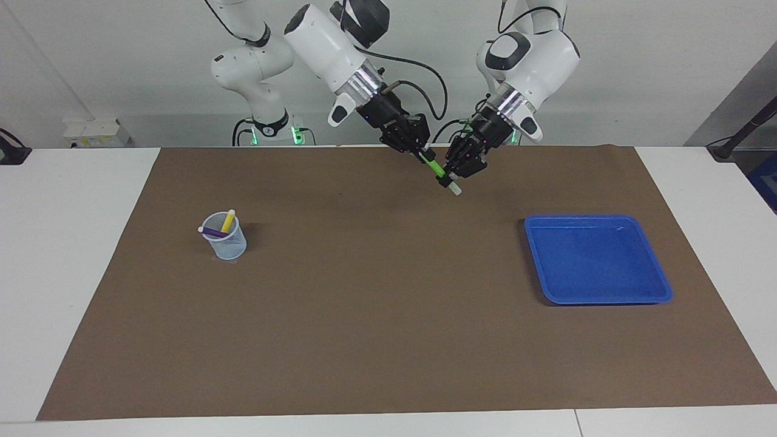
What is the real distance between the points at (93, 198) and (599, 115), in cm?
224.4
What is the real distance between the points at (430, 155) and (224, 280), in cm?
61.1
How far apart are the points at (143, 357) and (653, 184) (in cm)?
148.8
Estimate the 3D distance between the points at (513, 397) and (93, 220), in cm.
118.9
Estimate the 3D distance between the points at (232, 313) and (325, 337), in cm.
23.7
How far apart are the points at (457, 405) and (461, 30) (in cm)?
144.6
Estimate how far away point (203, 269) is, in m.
0.968
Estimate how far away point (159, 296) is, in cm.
92.3
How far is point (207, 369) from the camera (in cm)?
82.8
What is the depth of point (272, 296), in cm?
93.1
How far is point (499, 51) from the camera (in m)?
0.733
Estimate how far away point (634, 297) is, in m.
0.929
